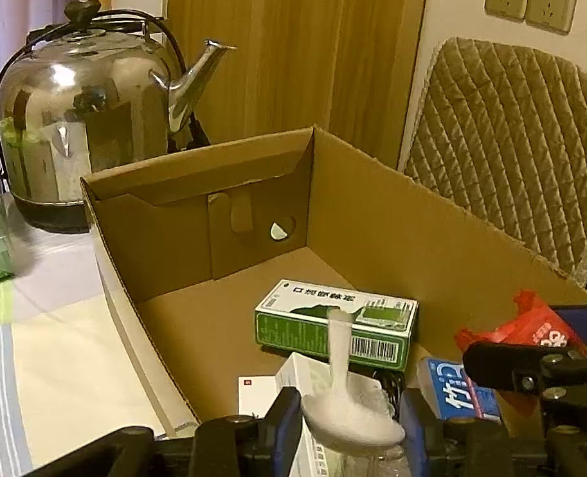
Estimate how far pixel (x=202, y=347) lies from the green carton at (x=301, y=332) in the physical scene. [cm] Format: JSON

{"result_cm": 8}

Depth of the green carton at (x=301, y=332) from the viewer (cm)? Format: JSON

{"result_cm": 34}

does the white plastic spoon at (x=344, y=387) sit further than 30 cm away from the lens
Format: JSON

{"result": false}

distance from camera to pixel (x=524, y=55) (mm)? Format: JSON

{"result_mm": 647}

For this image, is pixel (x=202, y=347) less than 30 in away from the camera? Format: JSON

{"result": true}

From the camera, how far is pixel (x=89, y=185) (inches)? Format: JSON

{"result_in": 13}

